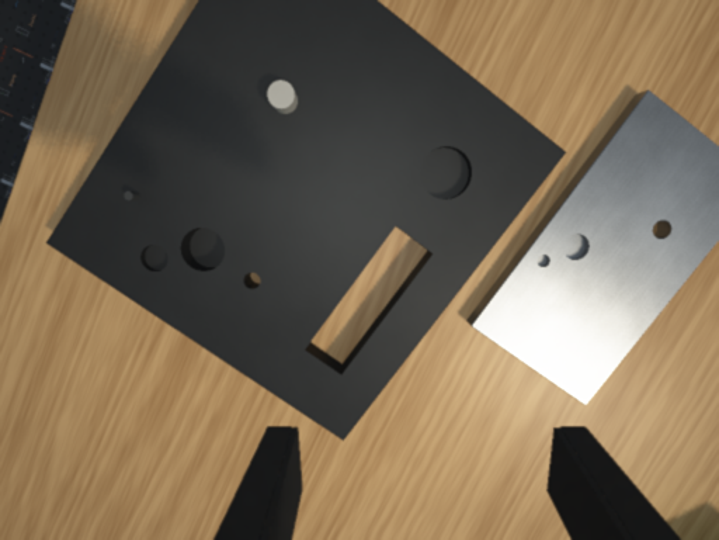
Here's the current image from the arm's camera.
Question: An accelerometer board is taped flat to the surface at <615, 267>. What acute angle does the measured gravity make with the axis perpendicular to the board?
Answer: 0°

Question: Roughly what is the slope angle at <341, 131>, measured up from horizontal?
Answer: 0°

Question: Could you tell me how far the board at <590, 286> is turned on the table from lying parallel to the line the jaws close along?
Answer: 54°

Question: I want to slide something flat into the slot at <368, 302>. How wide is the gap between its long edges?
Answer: 1 inch

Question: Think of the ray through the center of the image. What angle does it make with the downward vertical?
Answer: 9°

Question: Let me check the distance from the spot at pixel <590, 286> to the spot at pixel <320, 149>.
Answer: 7 inches

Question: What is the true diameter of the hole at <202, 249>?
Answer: 1 inch

